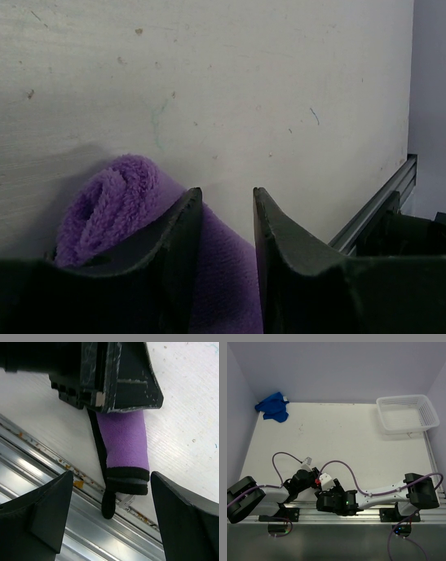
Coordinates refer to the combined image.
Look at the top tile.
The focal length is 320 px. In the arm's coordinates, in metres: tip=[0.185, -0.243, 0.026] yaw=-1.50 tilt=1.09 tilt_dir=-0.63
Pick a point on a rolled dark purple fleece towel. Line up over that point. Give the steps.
Rolled dark purple fleece towel: at (114, 203)
Spot straight below the gripper: (189, 184)
Error right in the picture ≈ -0.055 m
Error up in the picture ≈ 0.007 m, after correcting for the viewing angle (in raw pixels, the point is below the landing spot)
Picture right, in the arm's axes = (cos(yaw), sin(yaw)) = (cos(-1.50), sin(-1.50)) = (0.071, -0.997)
Picture up, in the arm's axes = (-sin(yaw), cos(yaw)) = (0.997, 0.071)
Move = error right × picture right + error up × picture up = -0.055 × (0.071, -0.997) + 0.007 × (0.997, 0.071) = (0.003, 0.055) m
Goal = tip + move = (0.185, -0.243) + (0.003, 0.055) = (0.188, -0.188) m
Distance to move = √(0.003² + 0.055²) = 0.055 m
Lined up before the move (within 0.02 m)? 0.055 ≥ 0.02, so no
